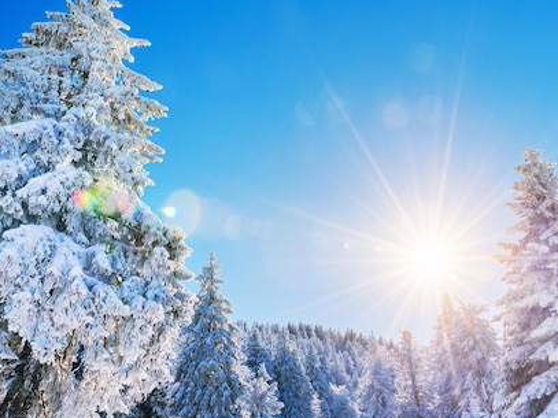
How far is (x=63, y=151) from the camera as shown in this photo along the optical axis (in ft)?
36.7

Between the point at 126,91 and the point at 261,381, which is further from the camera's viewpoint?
the point at 261,381

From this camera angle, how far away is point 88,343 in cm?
1040

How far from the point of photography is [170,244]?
11845mm

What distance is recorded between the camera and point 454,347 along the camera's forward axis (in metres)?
29.6

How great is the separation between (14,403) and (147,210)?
547cm

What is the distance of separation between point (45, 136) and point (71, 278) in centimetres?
376

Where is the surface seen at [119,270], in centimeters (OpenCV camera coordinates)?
(-397, 156, 1134)

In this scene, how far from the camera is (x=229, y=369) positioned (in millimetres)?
34158

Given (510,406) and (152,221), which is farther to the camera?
(510,406)

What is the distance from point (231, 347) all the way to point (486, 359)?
60.3ft

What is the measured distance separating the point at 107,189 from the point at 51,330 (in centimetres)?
388

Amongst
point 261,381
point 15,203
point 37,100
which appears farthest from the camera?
point 261,381

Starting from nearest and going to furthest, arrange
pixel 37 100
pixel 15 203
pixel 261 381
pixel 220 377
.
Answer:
pixel 15 203 → pixel 37 100 → pixel 220 377 → pixel 261 381

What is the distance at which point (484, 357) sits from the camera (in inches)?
1104

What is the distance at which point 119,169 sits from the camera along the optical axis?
40.1ft

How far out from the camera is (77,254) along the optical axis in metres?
10.4

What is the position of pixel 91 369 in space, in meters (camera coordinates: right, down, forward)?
(-4.52, 3.89, 10.85)

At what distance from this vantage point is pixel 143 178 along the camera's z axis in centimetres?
1234

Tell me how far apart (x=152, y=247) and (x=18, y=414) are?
4907mm

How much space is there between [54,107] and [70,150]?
1.87 meters

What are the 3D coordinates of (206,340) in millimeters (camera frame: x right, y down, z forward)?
(-5561, 10176, 34363)

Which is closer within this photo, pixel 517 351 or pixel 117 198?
pixel 117 198
